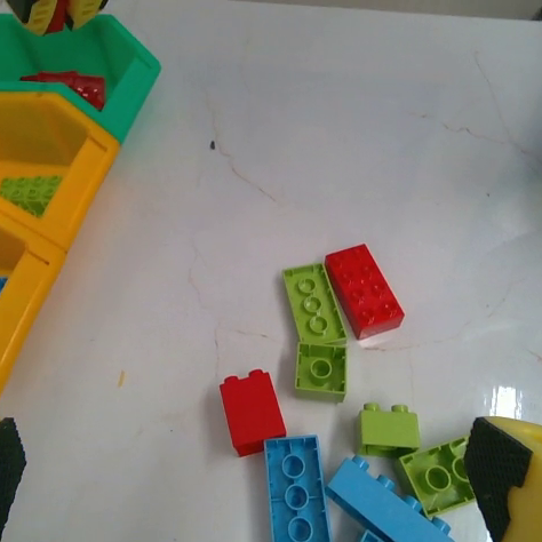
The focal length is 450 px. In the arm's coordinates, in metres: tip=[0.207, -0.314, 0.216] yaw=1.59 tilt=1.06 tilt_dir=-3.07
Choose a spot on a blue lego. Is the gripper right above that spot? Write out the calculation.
Blue lego: at (299, 513)
Going straight down, the gripper lands at: (277, 527)
Gap right in the image ≈ 0.012 m
Gap up in the image ≈ 0.006 m
Image right, in the arm's axes = (cos(yaw), sin(yaw)) = (cos(1.59), sin(1.59)) = (-0.019, 1.000)
Image up, in the arm's axes = (-sin(yaw), cos(yaw)) = (-1.000, -0.019)
Move = gap right · image right + gap up · image up = 0.012 · (-0.019, 1.000) + 0.006 · (-1.000, -0.019) = (-0.006, 0.012) m
New position = tip + move = (0.207, -0.314) + (-0.006, 0.012) = (0.201, -0.302) m
Distance to move = √((-0.006)² + 0.012²) = 0.013 m
Lined up (within 0.02 m)? 0.013 < 0.02, so yes
